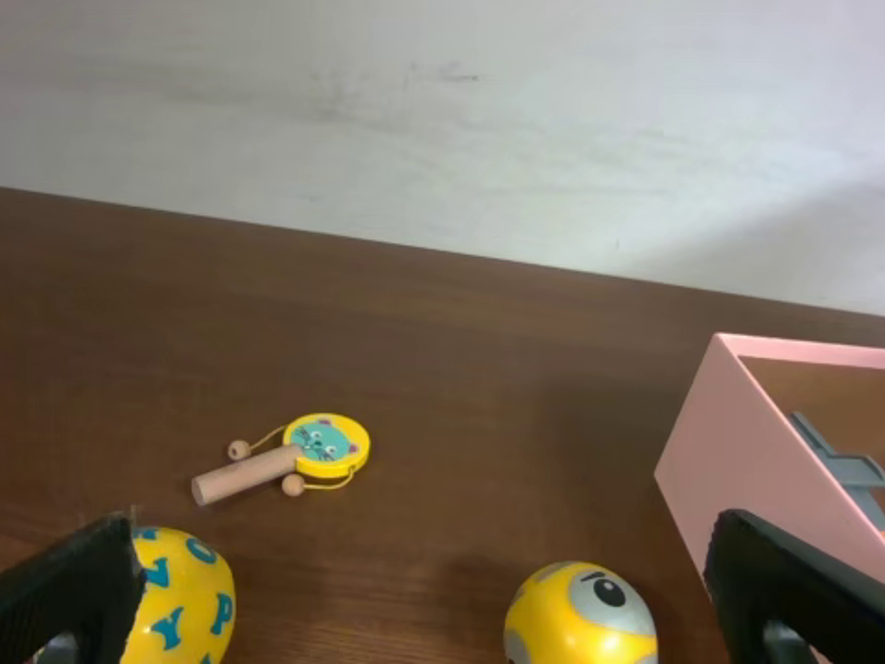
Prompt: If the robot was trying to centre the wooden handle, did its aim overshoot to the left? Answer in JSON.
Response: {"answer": "no"}

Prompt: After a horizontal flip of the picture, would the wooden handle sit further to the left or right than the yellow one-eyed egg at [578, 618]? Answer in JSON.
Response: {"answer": "right"}

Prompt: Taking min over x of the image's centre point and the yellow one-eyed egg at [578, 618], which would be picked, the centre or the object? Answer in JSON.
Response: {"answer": "the centre"}

